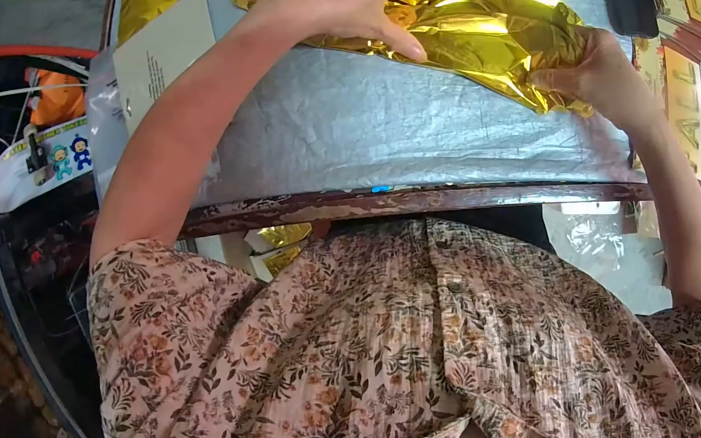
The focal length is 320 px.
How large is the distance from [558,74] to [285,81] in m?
0.274

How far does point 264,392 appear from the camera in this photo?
0.627ft

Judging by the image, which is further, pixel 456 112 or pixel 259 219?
pixel 259 219

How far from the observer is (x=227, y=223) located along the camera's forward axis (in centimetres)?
35.5

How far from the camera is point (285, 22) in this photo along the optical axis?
0.186 metres

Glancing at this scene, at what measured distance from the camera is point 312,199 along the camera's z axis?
34.6 centimetres

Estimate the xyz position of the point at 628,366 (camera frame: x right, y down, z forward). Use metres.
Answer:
(0.226, 0.117, 0.170)

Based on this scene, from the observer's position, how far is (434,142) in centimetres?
31.1

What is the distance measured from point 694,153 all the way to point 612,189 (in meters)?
0.159

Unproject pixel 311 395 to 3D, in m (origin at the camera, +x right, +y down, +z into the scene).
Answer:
(-0.027, 0.106, 0.177)

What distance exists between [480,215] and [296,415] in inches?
16.73

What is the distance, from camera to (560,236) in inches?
39.38

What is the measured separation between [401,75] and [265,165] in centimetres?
17.1

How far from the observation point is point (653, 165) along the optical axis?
189mm

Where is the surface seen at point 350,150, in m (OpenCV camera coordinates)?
(-0.001, -0.070, 0.327)

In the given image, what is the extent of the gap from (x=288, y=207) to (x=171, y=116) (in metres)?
0.177

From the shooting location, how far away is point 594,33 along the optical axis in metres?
0.193

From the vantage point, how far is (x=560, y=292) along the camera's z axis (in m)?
0.265

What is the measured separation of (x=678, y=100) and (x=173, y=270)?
0.561 m
